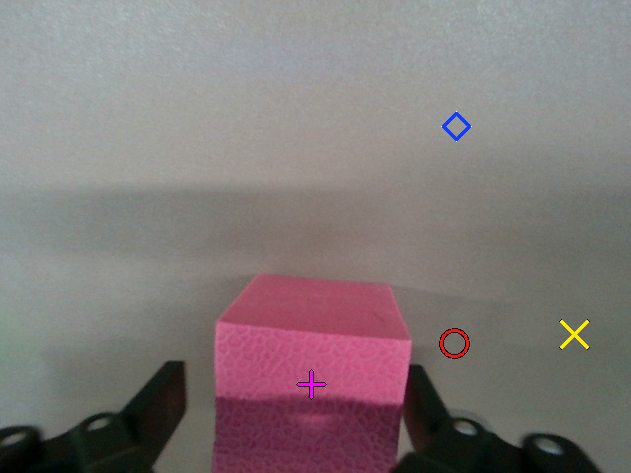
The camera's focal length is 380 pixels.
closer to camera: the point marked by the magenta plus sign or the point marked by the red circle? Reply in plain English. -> That would be the point marked by the magenta plus sign.
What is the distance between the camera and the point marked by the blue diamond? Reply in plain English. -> About 146 millimeters from the camera.
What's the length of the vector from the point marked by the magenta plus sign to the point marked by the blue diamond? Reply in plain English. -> Close to 108 millimeters.
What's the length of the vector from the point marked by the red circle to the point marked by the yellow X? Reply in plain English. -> approx 52 millimeters
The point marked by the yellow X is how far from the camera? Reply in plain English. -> It's 168 millimeters away.
